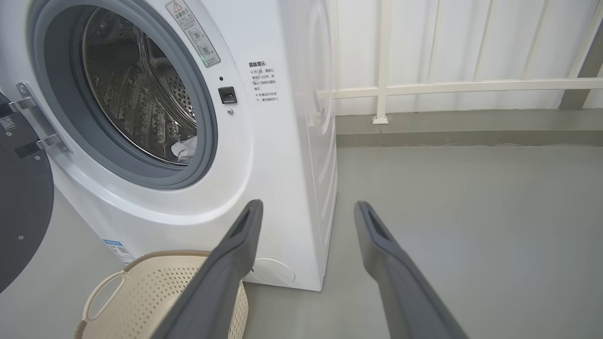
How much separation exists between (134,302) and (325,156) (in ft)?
1.744

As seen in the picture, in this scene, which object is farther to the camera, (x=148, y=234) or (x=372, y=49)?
(x=372, y=49)

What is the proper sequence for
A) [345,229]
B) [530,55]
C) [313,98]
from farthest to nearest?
[530,55] > [345,229] > [313,98]

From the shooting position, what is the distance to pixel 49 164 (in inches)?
16.59

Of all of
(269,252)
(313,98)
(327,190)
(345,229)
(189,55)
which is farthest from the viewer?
(345,229)

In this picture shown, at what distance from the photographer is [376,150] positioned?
41.21 inches

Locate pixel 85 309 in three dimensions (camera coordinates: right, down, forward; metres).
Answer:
(-0.397, 0.260, 0.402)

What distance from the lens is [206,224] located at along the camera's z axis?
0.453 meters

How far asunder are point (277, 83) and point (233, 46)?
6.3 cm

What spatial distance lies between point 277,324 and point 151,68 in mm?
745

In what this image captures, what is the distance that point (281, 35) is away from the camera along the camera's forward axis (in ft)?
0.807

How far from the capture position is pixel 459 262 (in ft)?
1.772

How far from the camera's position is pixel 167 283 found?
547 mm

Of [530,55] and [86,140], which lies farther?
[530,55]

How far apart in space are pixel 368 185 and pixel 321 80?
508 millimetres

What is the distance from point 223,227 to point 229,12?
0.358 meters

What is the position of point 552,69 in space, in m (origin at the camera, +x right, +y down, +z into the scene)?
(1.025, -0.404, 0.885)

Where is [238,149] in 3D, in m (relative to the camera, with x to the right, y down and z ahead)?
(-0.097, -0.030, 0.359)

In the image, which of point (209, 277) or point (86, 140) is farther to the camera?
point (86, 140)

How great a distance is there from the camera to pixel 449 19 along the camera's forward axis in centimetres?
87.3

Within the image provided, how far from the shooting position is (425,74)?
994 mm

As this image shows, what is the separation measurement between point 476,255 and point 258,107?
614 millimetres

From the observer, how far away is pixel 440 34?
900 millimetres
